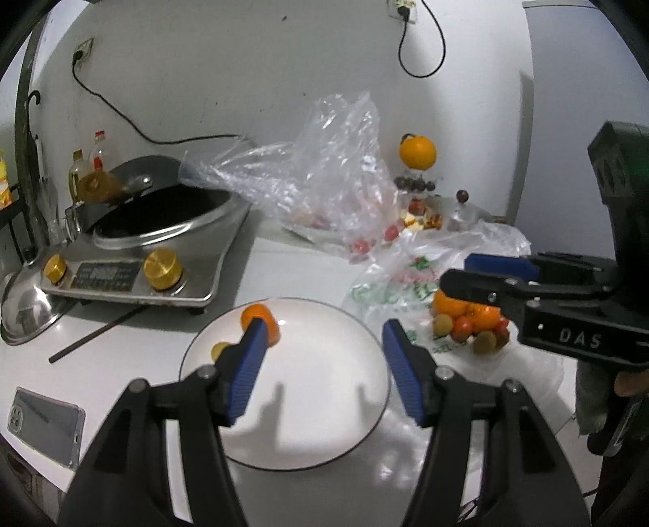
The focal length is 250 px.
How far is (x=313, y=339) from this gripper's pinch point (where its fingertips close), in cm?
12.0

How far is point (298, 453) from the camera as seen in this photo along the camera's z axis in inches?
5.47

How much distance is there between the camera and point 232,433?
14.8cm

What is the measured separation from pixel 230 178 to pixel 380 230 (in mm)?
265

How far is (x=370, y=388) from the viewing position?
185mm

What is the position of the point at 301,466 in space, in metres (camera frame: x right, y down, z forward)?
(-0.013, 0.129, 0.117)

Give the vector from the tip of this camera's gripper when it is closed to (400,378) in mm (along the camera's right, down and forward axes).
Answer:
(31, 11, -43)

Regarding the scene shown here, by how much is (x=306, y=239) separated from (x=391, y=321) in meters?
0.35

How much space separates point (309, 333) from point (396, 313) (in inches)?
4.27

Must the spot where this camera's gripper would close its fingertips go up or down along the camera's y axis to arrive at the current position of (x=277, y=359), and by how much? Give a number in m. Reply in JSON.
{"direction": "down", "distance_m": 0.058}

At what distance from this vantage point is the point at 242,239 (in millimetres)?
453

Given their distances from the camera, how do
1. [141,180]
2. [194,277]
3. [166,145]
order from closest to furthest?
[194,277], [141,180], [166,145]

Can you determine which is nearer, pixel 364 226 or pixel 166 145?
pixel 364 226

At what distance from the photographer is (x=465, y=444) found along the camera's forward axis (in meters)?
0.04

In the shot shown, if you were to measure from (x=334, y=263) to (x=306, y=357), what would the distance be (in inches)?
7.46

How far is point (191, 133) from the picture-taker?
0.52 metres

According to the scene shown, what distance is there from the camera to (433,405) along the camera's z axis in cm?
6.3

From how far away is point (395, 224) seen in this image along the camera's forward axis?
42.9cm

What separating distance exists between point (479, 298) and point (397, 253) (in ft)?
0.67

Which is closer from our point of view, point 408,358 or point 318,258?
point 408,358

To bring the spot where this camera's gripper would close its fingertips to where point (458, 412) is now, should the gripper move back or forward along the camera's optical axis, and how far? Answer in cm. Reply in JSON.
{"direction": "back", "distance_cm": 7.6}

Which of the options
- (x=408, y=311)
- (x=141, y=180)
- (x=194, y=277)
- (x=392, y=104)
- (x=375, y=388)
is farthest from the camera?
(x=392, y=104)

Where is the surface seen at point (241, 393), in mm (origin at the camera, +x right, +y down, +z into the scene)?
(-29, 47, 77)

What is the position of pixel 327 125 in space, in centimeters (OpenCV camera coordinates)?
(0.8, -19.7, 32.1)

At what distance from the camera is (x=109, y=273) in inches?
8.41

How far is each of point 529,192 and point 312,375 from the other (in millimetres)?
756

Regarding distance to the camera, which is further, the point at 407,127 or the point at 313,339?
the point at 407,127
